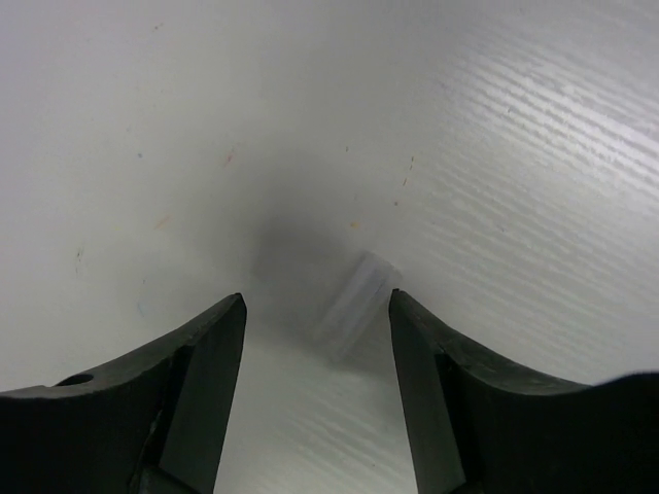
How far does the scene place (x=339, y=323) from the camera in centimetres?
15.4

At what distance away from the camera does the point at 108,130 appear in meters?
0.159

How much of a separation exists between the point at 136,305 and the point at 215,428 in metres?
0.082

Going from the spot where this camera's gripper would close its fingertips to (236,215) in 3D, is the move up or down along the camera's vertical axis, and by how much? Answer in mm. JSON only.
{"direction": "up", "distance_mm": 32}

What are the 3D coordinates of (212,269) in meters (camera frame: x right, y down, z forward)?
(-0.047, 0.008, 0.160)

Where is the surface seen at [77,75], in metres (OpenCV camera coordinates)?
(-0.100, -0.068, 0.158)

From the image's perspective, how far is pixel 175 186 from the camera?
0.158 meters

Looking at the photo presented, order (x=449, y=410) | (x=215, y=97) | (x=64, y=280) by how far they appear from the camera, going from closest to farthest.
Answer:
1. (x=449, y=410)
2. (x=215, y=97)
3. (x=64, y=280)

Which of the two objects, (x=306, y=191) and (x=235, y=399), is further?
(x=235, y=399)

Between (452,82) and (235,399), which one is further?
(235,399)

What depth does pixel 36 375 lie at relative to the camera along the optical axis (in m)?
0.187

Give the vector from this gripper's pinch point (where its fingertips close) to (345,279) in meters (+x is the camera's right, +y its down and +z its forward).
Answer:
(0.010, -0.008, 0.001)

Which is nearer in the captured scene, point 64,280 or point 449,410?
point 449,410

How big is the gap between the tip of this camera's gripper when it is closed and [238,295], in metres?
0.028

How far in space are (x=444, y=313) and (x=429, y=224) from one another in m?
0.032

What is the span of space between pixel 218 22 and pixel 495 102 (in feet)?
0.328

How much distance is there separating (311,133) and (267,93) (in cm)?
2.2

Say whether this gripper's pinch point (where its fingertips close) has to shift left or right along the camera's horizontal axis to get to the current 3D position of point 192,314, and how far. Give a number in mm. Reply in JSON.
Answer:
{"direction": "left", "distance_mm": 52}

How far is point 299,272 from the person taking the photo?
15.3 centimetres

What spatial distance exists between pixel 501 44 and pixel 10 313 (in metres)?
0.229

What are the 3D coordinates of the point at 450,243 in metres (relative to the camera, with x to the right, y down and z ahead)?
(0.041, -0.002, 0.141)

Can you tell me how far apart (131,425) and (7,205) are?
0.530 feet

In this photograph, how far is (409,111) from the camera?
136 mm

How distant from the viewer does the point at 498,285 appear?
5.50 inches

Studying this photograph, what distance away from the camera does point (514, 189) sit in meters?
0.134

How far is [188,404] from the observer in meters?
0.091

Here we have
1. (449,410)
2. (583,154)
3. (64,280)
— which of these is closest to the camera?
(449,410)
